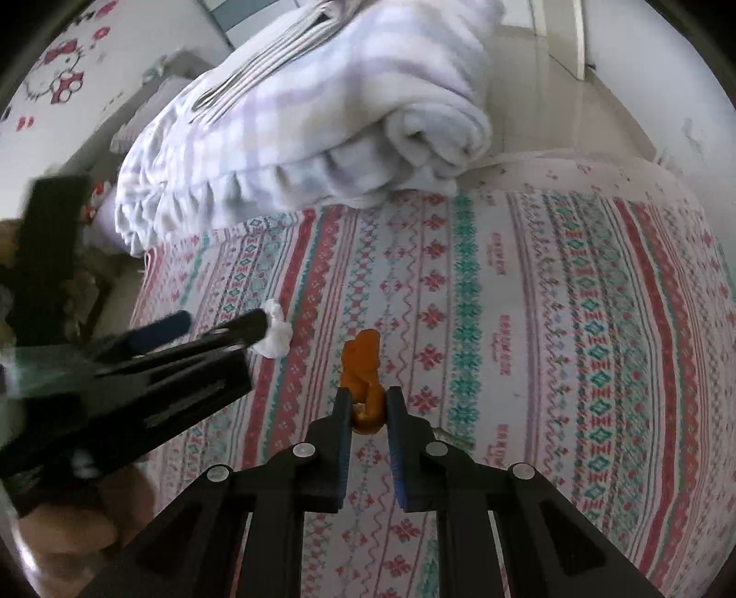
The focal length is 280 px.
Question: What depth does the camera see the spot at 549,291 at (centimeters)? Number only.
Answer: 17.6

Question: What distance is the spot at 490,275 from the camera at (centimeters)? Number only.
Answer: 19.6

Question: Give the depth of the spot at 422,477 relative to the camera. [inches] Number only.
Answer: 2.7

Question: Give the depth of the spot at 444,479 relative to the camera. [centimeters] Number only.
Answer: 6.5

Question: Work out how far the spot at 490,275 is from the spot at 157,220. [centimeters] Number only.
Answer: 43.0

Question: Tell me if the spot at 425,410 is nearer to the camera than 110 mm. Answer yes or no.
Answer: no

